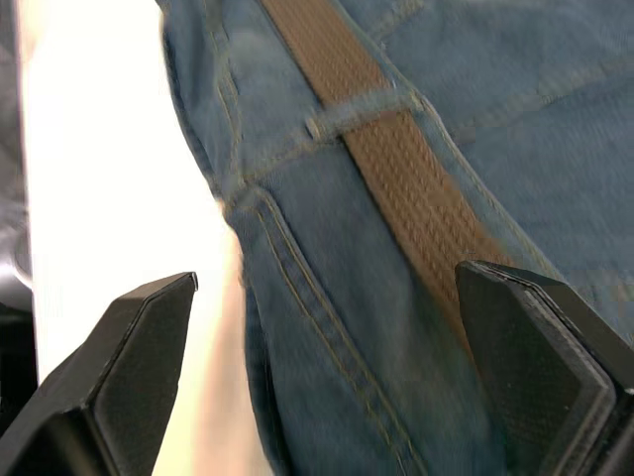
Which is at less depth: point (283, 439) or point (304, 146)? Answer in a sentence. For point (283, 439) versus point (304, 146), closer to the camera is point (283, 439).
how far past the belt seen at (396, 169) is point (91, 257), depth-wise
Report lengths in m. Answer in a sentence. Point (91, 257) is farther from the camera than the belt seen at (396, 169) by 0.072m.
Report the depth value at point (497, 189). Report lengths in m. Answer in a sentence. From the look of it, point (497, 189) is 0.128m from the camera.
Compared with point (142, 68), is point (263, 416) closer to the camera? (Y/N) Y
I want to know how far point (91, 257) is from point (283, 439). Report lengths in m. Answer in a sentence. A straight line from point (91, 257) to point (283, 439) would be 0.147m long.
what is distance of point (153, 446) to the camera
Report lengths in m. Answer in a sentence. Point (153, 446) is at a depth of 0.073m.
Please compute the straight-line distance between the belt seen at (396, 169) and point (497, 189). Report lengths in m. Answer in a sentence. The 3D distance between the belt seen at (396, 169) and point (497, 189) comes to 0.036m.
